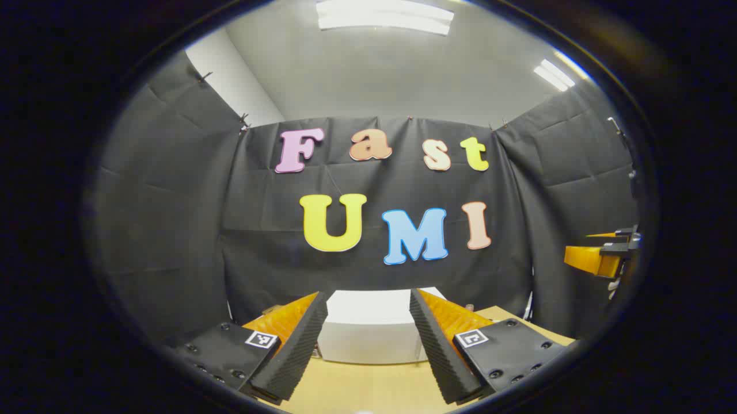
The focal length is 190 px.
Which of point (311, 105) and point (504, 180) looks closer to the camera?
point (504, 180)

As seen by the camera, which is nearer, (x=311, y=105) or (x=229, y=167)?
(x=229, y=167)

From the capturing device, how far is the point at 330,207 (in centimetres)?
95.8

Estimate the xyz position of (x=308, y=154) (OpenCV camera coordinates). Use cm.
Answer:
(-36.5, -39.0, 103.9)

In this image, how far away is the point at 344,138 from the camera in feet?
3.624

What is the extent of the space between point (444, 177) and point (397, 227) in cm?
46.9

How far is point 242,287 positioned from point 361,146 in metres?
1.177

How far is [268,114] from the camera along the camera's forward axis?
6.188 feet

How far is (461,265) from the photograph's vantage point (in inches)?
36.19

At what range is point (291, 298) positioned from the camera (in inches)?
31.23

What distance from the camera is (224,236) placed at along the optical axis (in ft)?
2.505

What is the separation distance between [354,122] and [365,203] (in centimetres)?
69.0

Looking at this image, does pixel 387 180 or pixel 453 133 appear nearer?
pixel 387 180

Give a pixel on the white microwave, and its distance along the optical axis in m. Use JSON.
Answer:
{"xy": [371, 336], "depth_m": 0.420}

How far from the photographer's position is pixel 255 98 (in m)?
1.562

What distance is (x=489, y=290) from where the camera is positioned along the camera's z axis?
0.852m

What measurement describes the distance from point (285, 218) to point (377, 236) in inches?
19.57

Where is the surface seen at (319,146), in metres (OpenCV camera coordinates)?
(-0.303, -0.460, 1.072)
